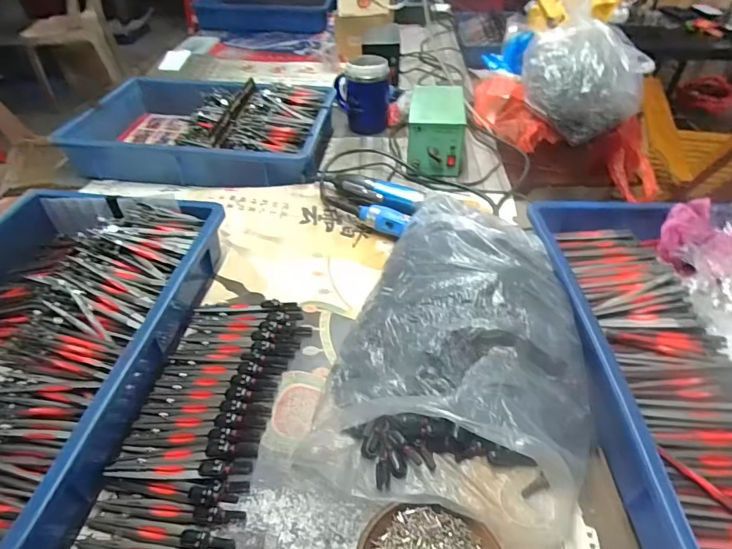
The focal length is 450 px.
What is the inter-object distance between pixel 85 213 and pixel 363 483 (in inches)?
20.03

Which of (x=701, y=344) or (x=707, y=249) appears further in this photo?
(x=707, y=249)

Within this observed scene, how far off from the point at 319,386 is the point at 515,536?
0.221 meters

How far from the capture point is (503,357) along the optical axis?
42.7cm

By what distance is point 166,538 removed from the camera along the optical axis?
36.3 cm

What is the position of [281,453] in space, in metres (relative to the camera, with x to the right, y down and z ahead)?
(-0.080, 0.169, 0.422)

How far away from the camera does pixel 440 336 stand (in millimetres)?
435

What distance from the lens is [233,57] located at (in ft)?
3.939

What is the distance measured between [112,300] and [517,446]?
401 mm

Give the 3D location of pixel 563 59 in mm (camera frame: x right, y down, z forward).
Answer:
(349, -383, 819)

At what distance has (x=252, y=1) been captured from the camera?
1448 mm

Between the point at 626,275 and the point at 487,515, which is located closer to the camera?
the point at 487,515

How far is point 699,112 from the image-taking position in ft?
7.527

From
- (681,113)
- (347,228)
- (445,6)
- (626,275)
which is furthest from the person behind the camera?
(681,113)

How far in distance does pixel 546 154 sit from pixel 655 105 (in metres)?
0.551

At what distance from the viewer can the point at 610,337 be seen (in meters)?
0.460

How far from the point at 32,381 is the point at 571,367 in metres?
0.495

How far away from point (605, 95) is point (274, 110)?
580 mm

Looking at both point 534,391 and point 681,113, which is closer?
point 534,391

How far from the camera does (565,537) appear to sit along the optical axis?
0.376 metres

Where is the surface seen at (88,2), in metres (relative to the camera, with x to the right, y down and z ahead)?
(-1.369, -1.339, 2.172)

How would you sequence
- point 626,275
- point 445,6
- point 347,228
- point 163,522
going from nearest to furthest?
point 163,522, point 626,275, point 347,228, point 445,6

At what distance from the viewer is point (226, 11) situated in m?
1.393
